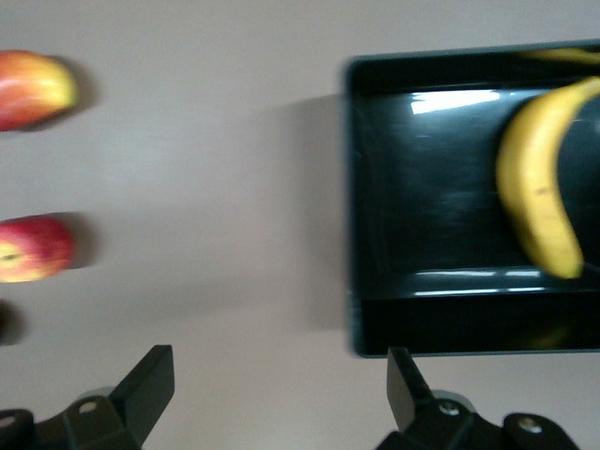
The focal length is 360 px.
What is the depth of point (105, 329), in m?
0.437
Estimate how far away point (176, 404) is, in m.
0.457
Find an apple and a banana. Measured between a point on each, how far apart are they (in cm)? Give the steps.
Apple: pixel (34, 249), depth ≈ 35.4 cm
Banana: pixel (534, 188), depth ≈ 33.2 cm
Offset in the image plane ≈ 48.1 cm
Depth offset = 35.4 − 33.2 = 2.2 cm
Total distance = √(offset in the image plane² + depth offset²) = √(48.1² + 2.2²) = 48.2 cm
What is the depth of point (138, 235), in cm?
40.6
